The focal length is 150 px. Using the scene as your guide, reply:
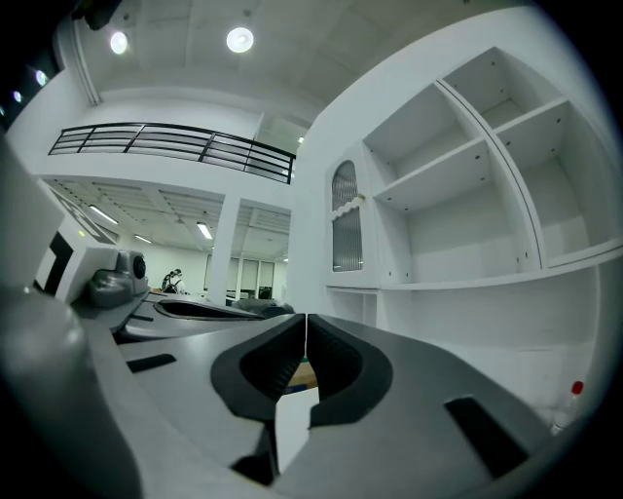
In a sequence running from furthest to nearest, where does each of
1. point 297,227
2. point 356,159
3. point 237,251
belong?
point 237,251
point 297,227
point 356,159

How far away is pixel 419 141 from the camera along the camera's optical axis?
506 mm

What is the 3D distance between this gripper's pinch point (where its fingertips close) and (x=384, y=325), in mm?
427

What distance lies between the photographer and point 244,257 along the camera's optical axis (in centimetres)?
455.6

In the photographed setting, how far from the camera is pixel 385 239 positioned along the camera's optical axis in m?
0.479

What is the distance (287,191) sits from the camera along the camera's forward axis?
7.344ft

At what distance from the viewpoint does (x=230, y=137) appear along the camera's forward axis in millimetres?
2118

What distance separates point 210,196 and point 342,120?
76.82 inches

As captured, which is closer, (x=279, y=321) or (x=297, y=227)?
(x=279, y=321)

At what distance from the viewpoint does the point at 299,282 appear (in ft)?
5.059

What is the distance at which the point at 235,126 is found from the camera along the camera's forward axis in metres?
2.415

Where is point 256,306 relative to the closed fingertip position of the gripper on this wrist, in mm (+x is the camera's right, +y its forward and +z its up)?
(-409, 965, -422)

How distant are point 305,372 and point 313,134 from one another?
2780 mm

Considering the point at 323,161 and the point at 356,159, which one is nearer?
the point at 356,159

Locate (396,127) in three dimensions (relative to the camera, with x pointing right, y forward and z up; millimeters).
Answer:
(369, 469, 504)

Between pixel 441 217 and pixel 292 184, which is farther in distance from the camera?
pixel 292 184

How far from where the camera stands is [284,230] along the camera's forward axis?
10.811ft

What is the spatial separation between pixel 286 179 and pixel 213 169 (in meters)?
1.215

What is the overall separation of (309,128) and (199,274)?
18.257 feet

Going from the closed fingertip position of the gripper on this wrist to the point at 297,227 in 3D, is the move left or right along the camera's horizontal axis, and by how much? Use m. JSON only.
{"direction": "left", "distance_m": 0.149}

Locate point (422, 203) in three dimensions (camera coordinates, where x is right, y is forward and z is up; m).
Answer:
(0.446, 0.485, 0.169)

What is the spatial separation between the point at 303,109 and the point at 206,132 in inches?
84.80

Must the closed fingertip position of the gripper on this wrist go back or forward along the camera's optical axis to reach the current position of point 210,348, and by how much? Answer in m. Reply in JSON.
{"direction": "back", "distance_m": 0.055}

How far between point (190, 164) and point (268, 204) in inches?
52.09

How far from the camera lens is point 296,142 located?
333.4cm

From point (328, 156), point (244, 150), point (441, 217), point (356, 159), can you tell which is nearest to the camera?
point (441, 217)

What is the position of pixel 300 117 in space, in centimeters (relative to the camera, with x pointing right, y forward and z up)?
(-21.7, 280.9, 301.7)
